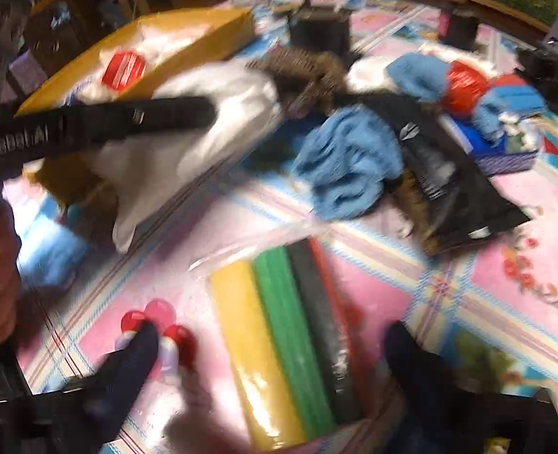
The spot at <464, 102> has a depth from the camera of 14.3 cm.
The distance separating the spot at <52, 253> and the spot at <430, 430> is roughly 24.8 cm.
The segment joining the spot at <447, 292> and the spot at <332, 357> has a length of 7.1 cm.
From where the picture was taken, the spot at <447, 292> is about 12.8 cm away.
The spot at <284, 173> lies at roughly 18.6 cm from the camera.
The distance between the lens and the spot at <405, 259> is 14.2 cm.
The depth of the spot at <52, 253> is 17.5 cm.
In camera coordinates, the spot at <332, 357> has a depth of 10.3 cm.
